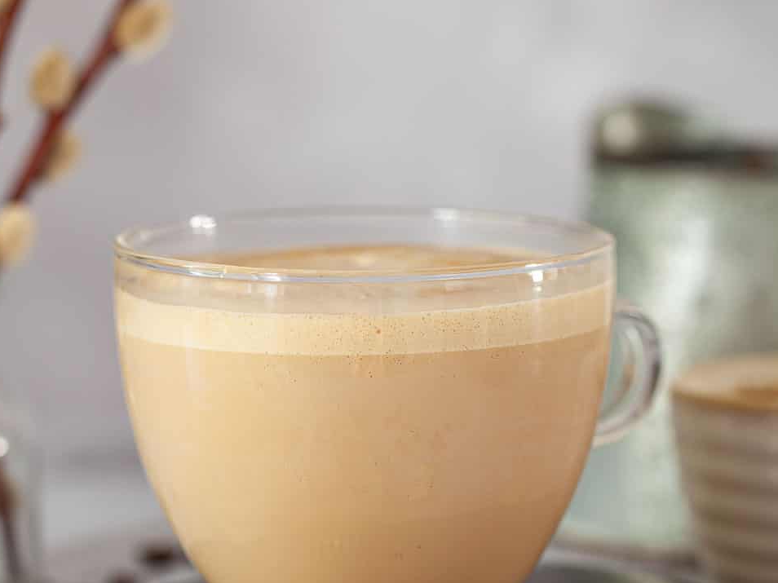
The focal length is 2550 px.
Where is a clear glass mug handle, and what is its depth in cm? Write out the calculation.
Location: (631, 373)
Edges: (617, 439), (643, 312)
Apparent size = √((643 − 617)² + (439 − 312)²) = 130 px
Actual size ≈ 3.0 cm
Distance = focal length × actual size ÷ apparent size = 2550 × 3.0 ÷ 130 = 58.8 cm
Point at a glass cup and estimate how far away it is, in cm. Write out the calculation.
Location: (370, 405)
Edges: (132, 421), (654, 385)
Apparent size = √((654 − 132)² + (421 − 385)²) = 523 px
Actual size ≈ 10.8 cm
Distance = focal length × actual size ÷ apparent size = 2550 × 10.8 ÷ 523 = 52.7 cm
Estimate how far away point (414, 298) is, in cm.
51.2
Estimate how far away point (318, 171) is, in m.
0.852
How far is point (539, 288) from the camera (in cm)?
52.4
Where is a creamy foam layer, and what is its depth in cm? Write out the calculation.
Location: (364, 324)
Edges: (121, 329), (610, 316)
Apparent size = √((610 − 121)² + (329 − 316)²) = 489 px
Actual size ≈ 9.9 cm
Distance = focal length × actual size ÷ apparent size = 2550 × 9.9 ÷ 489 = 51.6 cm
